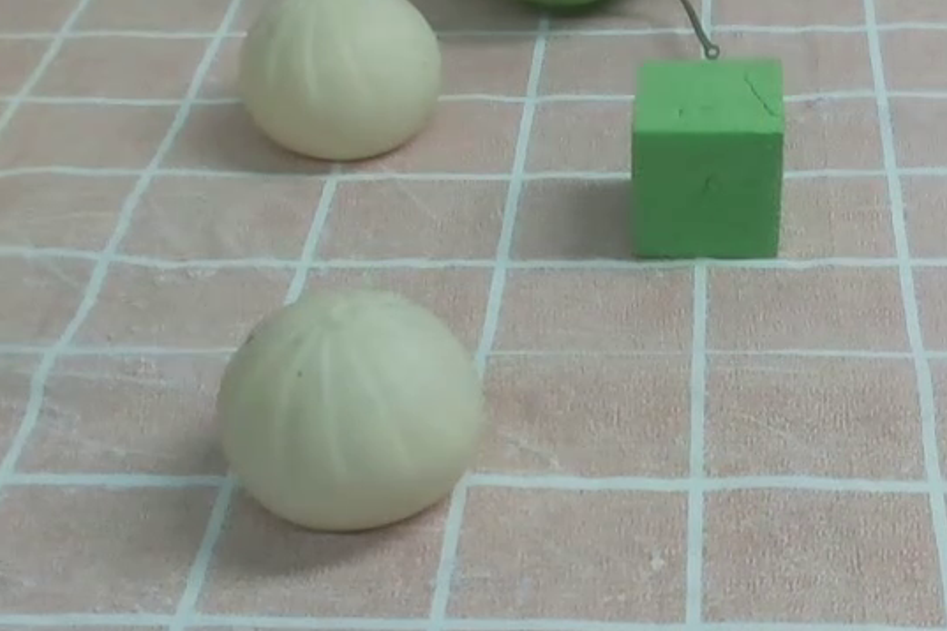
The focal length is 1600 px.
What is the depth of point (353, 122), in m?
0.43
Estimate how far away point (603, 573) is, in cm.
31.9
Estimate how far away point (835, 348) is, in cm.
37.0
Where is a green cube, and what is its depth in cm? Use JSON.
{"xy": [711, 103], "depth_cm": 38.6}
